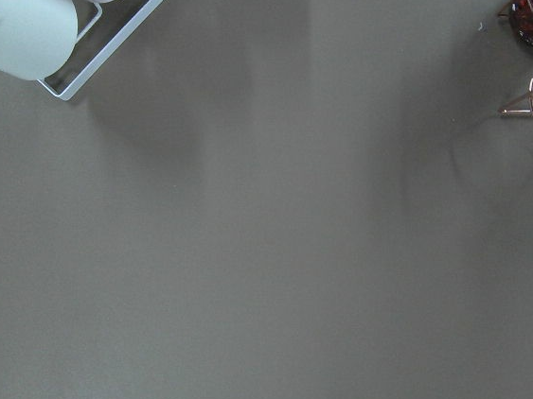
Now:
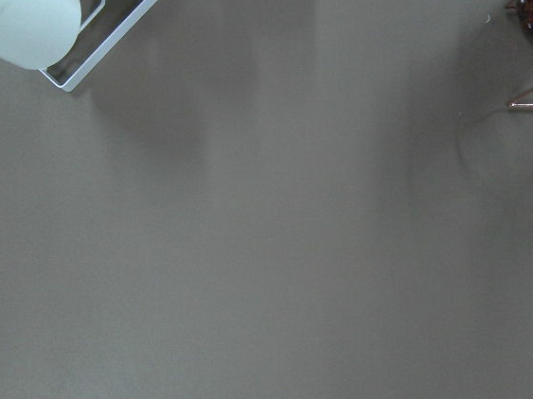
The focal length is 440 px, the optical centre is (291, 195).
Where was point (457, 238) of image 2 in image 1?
[452, 243]
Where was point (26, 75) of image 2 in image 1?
[24, 85]
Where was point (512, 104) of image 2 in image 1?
[505, 110]
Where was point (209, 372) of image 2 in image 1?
[207, 378]
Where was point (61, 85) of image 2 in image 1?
[58, 94]
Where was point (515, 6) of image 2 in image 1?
[507, 13]
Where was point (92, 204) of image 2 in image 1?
[90, 212]
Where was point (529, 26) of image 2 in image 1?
[521, 33]
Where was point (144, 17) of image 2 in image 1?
[141, 26]
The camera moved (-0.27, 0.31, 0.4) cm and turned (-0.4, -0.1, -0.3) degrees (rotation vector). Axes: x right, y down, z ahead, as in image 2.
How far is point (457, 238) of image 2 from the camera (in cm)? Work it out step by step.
Same point in image 1: (452, 243)
Lens distortion: small
With the camera's turn undone = (452, 243) rotated by (0.4, 0.1, 0.3) degrees = (453, 241)
Parallax in x = 453 - 457 = -4 px, too small to triangulate
Depth ≈ 39.2 cm
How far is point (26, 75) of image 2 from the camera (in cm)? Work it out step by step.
Same point in image 1: (24, 85)
Lens distortion: small
With the camera's turn undone = (24, 85) rotated by (0.4, 0.1, 0.3) degrees = (25, 80)
Parallax in y = 80 - 75 = 5 px, too small to triangulate
Depth ≈ 40.4 cm
